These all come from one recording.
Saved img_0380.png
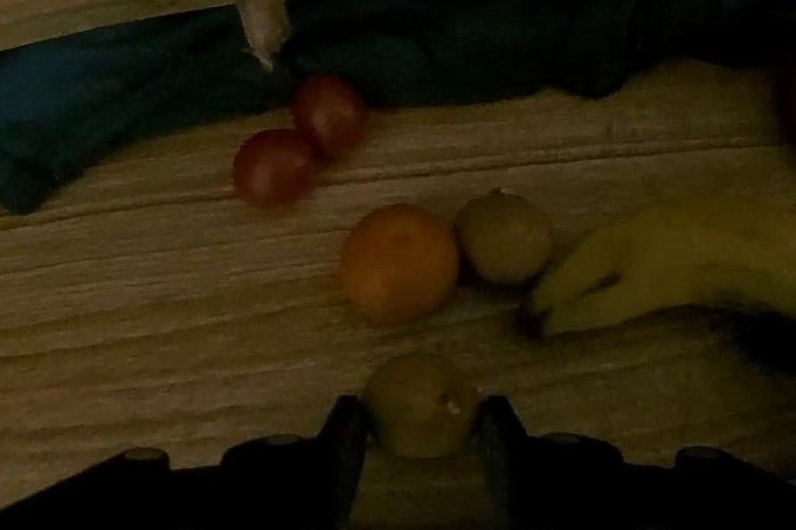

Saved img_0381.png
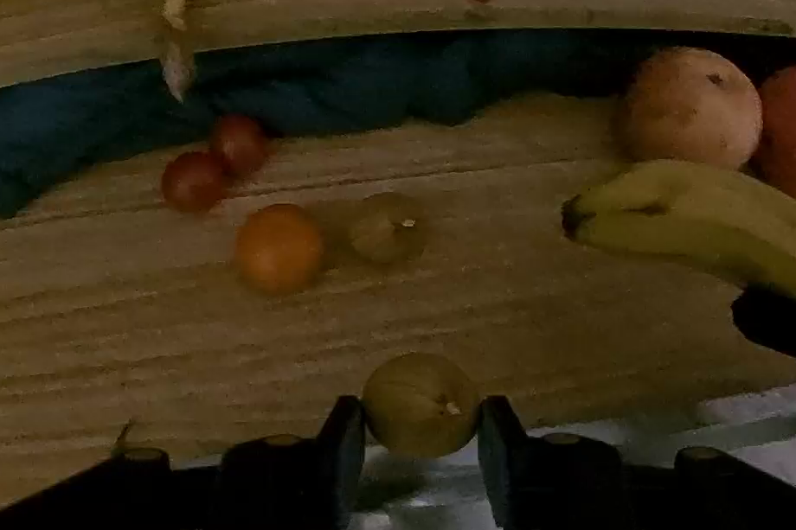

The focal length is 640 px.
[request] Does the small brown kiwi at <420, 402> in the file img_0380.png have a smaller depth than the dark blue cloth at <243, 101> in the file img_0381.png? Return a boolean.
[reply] true
